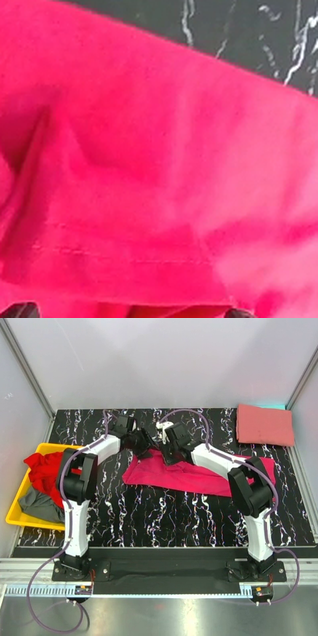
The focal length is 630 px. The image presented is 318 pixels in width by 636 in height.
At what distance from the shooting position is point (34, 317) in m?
0.140

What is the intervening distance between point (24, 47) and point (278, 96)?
0.390 feet

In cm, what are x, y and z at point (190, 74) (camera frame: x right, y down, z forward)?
(1.0, -2.6, 20.2)

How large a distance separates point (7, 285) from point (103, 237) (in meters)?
0.029

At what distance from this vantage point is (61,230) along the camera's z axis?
0.161m

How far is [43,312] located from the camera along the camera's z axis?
7.39 inches

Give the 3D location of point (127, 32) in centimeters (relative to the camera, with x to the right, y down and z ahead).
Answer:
(-0.9, -3.5, 17.9)

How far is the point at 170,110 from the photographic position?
200 millimetres

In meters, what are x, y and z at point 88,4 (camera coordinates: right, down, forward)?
(-0.019, -0.042, 0.175)

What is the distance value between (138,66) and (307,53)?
0.343 ft

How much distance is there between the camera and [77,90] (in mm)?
172

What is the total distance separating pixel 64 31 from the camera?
0.536 feet

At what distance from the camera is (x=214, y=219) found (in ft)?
0.803

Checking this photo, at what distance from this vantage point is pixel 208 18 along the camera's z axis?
0.212m

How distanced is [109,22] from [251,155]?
0.096m

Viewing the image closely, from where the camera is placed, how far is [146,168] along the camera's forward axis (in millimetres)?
201
